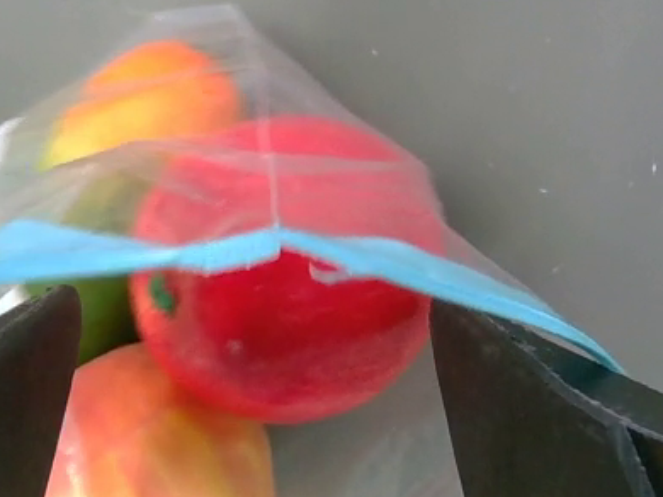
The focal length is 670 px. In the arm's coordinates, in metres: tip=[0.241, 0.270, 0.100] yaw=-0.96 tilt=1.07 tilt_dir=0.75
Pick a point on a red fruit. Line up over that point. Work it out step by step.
Red fruit: pixel (279, 342)
Spot straight below the gripper: (253, 298)
Gap right in the picture ≈ 0.005 m
Gap up in the picture ≈ -0.010 m
Picture right, in the arm's axes = (cos(yaw), sin(yaw)) = (cos(-0.96), sin(-0.96)) = (0.574, -0.819)
Picture up, in the arm's axes = (-sin(yaw), cos(yaw)) = (0.819, 0.574)
Move = gap right × picture right + gap up × picture up = 0.005 × (0.574, -0.819) + (-0.010) × (0.819, 0.574) = (-0.005, -0.010) m
New position = tip + move = (0.241, 0.270) + (-0.005, -0.010) = (0.236, 0.260) m
Distance to move = √((-0.005)² + (-0.010)²) = 0.011 m
Lined up before the move (within 0.02 m)? 0.011 < 0.02, so yes
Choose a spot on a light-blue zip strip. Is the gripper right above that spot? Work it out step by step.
Light-blue zip strip: pixel (22, 252)
Spot straight below the gripper: (253, 298)
Gap right in the picture ≈ -0.019 m
Gap up in the picture ≈ 0.003 m
Picture right, in the arm's axes = (cos(yaw), sin(yaw)) = (cos(-0.96), sin(-0.96)) = (0.574, -0.819)
Picture up, in the arm's axes = (-sin(yaw), cos(yaw)) = (0.819, 0.574)
Move = gap right × picture right + gap up × picture up = -0.019 × (0.574, -0.819) + 0.003 × (0.819, 0.574) = (-0.008, 0.017) m
New position = tip + move = (0.241, 0.270) + (-0.008, 0.017) = (0.233, 0.287) m
Distance to move = √((-0.008)² + 0.017²) = 0.019 m
Lined up (within 0.02 m)? 0.019 < 0.02, so yes
